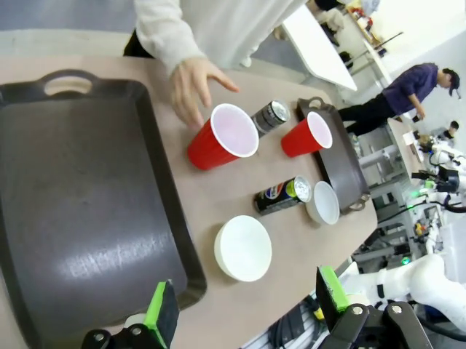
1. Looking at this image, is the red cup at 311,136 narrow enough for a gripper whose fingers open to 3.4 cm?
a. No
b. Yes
a
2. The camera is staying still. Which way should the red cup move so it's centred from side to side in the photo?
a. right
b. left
b
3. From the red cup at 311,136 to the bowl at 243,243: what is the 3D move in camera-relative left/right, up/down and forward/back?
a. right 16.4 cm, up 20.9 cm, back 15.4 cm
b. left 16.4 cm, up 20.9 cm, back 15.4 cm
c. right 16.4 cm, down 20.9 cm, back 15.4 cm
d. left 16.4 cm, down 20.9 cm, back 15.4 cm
d
